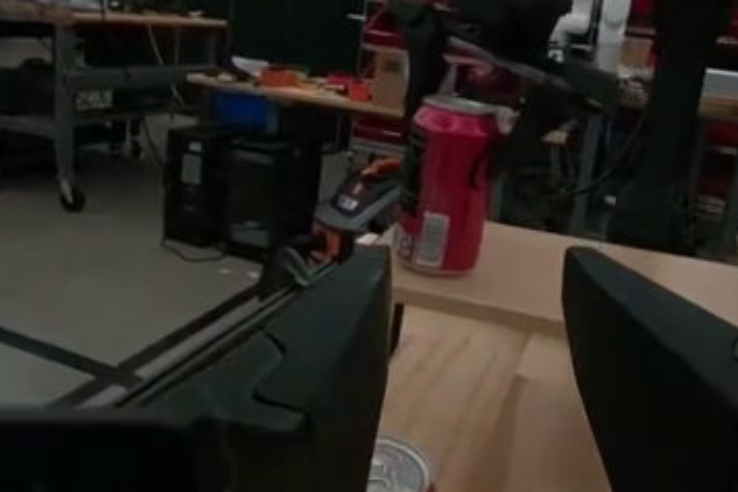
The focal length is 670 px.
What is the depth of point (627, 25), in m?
2.63
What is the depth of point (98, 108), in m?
3.68
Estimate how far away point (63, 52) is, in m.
3.34
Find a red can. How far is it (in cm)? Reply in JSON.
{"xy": [455, 129], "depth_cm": 46.2}
